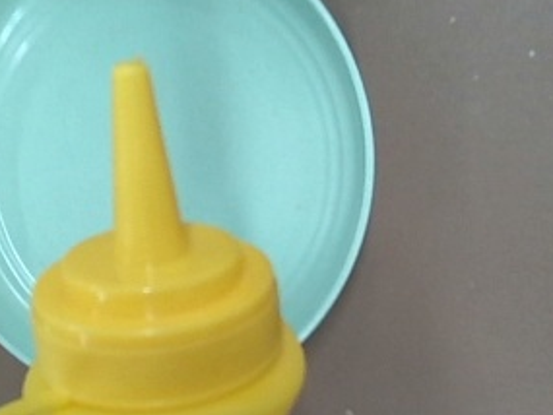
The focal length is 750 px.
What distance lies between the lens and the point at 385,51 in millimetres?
313

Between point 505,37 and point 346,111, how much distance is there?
0.068 metres

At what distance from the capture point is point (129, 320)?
0.357ft

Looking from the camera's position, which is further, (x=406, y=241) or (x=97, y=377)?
(x=406, y=241)

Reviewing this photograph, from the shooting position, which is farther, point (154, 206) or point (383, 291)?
point (383, 291)

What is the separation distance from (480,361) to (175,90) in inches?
6.76

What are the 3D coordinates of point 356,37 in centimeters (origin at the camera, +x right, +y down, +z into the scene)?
(3.2, -6.8, 31.5)

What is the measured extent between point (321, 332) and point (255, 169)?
2.98 inches

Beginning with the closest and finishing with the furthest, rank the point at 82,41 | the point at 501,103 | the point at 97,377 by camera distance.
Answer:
1. the point at 97,377
2. the point at 501,103
3. the point at 82,41

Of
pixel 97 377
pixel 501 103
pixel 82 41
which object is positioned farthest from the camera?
pixel 82 41

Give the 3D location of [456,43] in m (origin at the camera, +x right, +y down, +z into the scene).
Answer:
(0.071, -0.063, 0.307)

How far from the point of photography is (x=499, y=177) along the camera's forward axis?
30.7cm

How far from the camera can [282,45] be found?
12.29 inches

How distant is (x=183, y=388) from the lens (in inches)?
4.24

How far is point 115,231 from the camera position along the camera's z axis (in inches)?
4.94

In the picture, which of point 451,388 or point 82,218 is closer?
point 451,388

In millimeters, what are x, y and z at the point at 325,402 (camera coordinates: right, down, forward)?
(21, 86, 325)

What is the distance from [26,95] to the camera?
1.112 feet

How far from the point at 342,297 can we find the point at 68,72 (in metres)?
0.155

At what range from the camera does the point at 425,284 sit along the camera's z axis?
314mm

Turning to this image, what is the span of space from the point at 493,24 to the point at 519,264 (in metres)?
0.095

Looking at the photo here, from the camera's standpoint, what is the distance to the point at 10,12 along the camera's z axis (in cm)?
32.9

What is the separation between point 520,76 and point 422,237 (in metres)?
0.073
